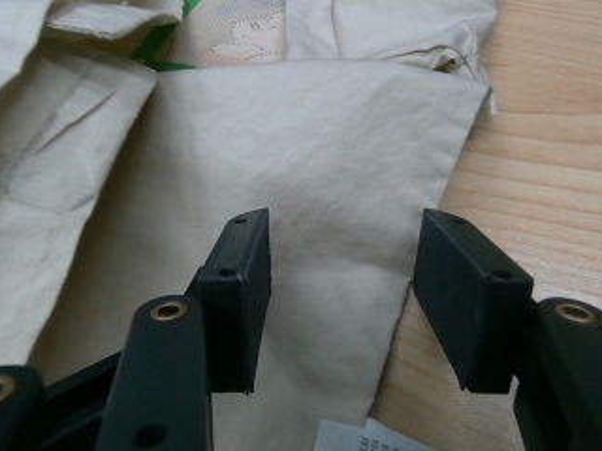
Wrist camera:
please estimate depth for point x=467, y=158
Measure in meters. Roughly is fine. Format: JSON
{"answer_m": 0.13}
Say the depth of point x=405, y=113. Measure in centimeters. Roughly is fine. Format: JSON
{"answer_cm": 12}
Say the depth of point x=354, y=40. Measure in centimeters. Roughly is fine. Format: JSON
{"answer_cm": 16}
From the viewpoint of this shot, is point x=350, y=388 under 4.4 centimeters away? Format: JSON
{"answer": false}
